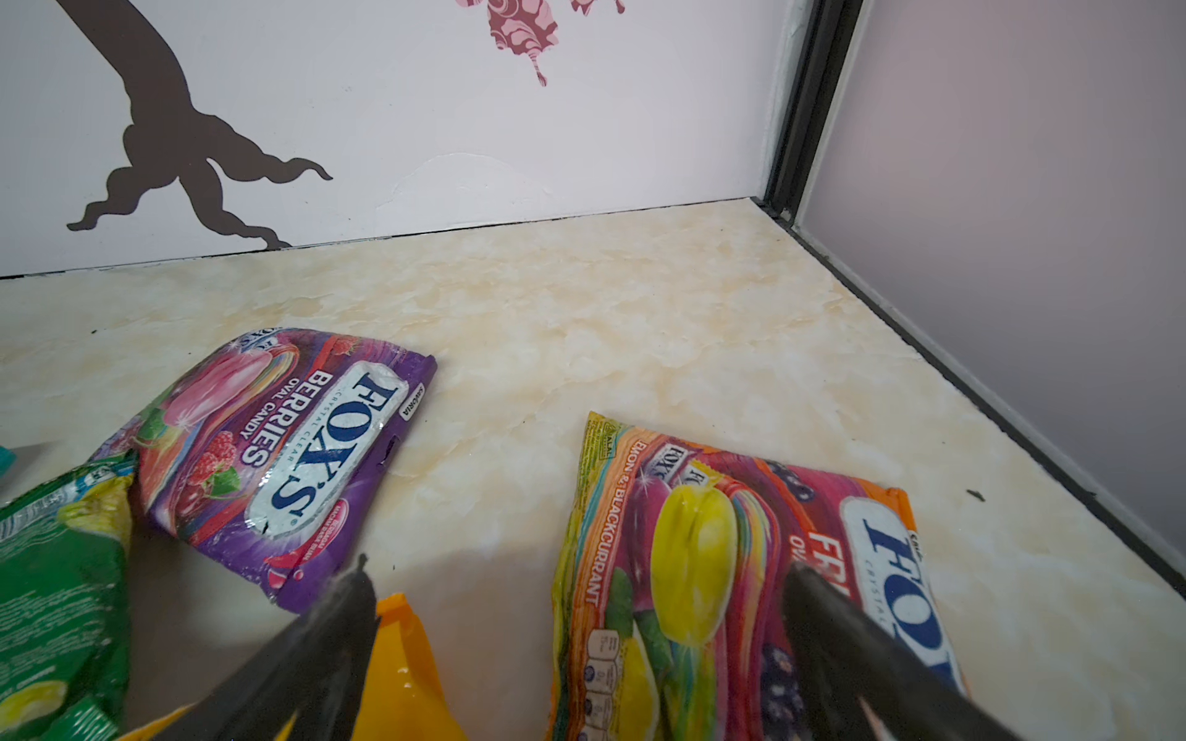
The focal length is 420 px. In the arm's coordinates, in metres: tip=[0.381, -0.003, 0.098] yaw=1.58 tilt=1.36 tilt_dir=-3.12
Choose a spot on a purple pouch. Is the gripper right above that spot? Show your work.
Purple pouch: pixel (265, 441)
Where the gripper would land: (582, 685)
Gap right in the picture ≈ -0.150 m
Gap up in the picture ≈ 0.090 m
Picture right, in the arm's axes = (cos(yaw), sin(yaw)) = (cos(1.58), sin(1.58)) = (-0.009, 1.000)
Picture up, in the arm's axes = (-sin(yaw), cos(yaw)) = (-1.000, -0.009)
Move = gap right × picture right + gap up × picture up = -0.150 × (-0.009, 1.000) + 0.090 × (-1.000, -0.009) = (-0.089, -0.151) m
Target = tip + move = (0.381, -0.003) + (-0.089, -0.151) = (0.292, -0.154) m
Length of the move = √((-0.089)² + (-0.151)²) = 0.175 m
Lined up (within 0.02 m)? 0.175 ≥ 0.02, so no
